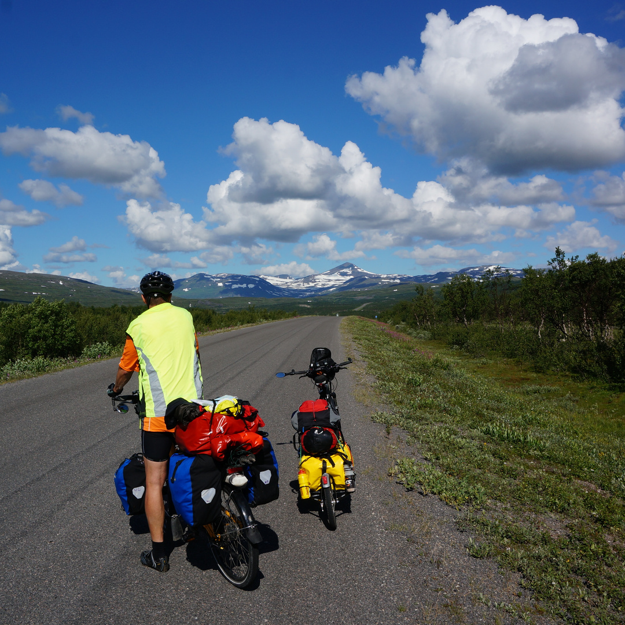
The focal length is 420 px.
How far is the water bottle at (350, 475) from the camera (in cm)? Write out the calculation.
Opposite edges: (348, 461), (351, 492)
Real size ≈ 35.1 cm
Apparent size = √((351 − 348)² + (492 − 461)²) = 31 px
Depth = focal length × real size / apparent size = 420 × 35.1 / 31 = 475.5 cm
